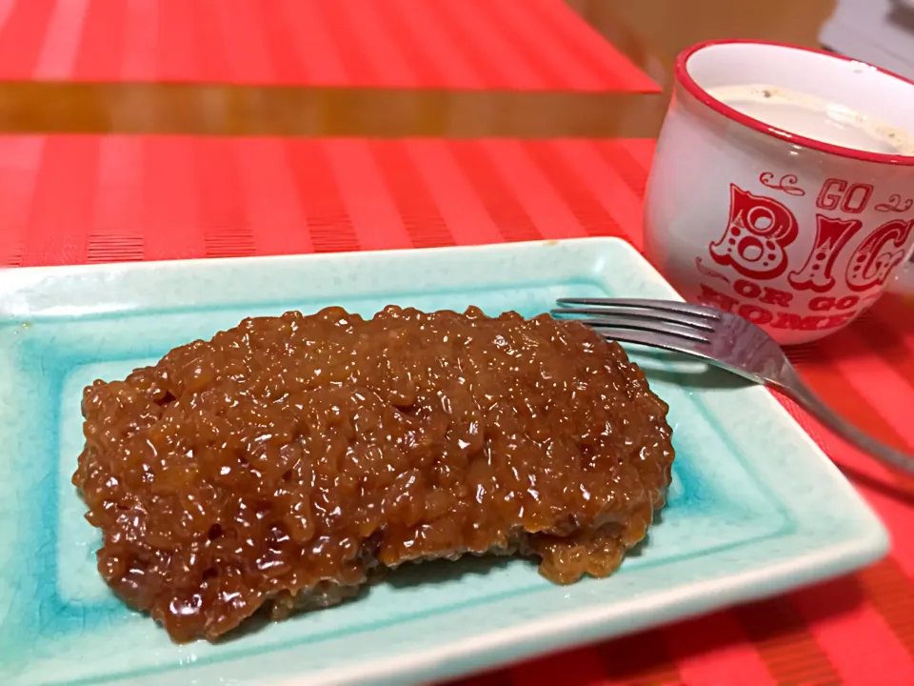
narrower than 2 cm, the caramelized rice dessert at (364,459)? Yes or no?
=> no
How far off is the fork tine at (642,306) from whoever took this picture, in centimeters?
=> Depth: 29 cm.
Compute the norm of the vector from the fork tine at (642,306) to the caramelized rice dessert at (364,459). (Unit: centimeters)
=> Looks like 10 cm.
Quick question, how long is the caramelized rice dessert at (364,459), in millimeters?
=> Around 120 mm long.
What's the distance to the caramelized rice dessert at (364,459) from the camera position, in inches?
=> That's 9 in.
